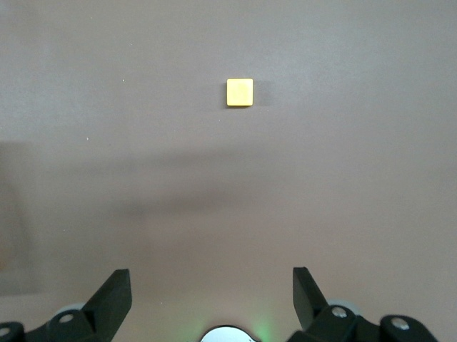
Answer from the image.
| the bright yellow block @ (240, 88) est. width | 0.049 m. |
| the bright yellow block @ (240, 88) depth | 0.536 m. |
